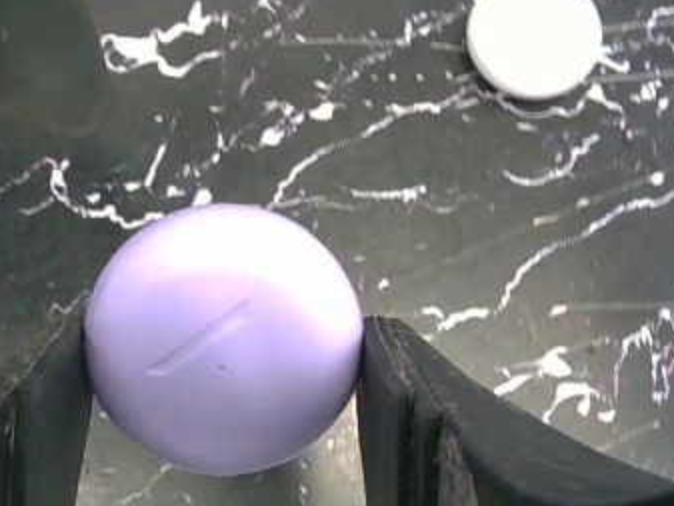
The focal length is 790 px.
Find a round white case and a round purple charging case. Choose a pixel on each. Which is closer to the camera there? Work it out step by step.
Round white case: at (535, 35), depth ≈ 29.3 cm
Round purple charging case: at (225, 337), depth ≈ 12.8 cm
Depths: 12.8 < 29.3
Closer: round purple charging case
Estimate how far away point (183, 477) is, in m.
0.266
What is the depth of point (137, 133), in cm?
29.7
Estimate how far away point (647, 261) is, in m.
0.286
